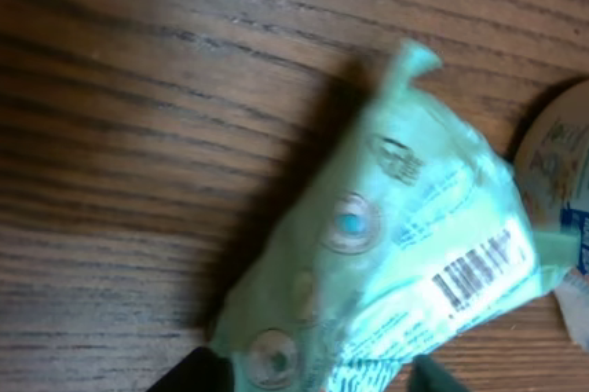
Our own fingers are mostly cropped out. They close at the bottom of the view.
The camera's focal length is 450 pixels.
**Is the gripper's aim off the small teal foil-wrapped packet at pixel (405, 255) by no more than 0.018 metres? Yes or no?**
no

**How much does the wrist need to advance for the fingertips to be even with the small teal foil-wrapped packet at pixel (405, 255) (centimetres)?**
1.4

